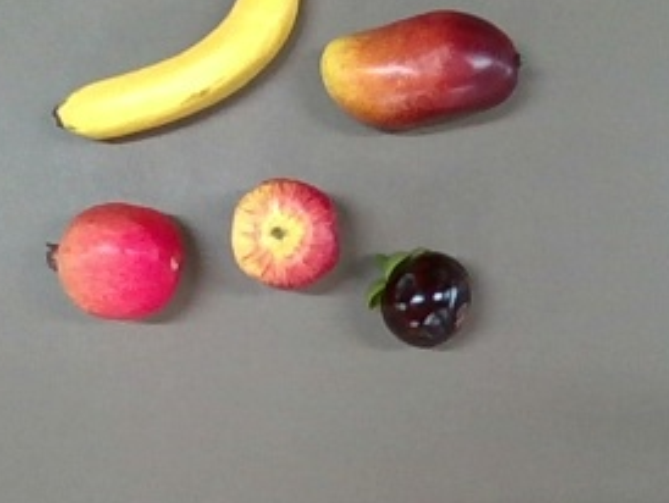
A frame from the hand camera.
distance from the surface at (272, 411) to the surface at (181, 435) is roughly 6.7 cm
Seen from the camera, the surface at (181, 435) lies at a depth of 65.3 cm.
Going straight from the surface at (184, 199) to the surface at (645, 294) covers 31.7 cm.
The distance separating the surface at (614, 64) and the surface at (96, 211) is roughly 34.7 cm.
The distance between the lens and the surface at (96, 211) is 60.6 cm.
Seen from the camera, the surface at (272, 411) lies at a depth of 64.9 cm.
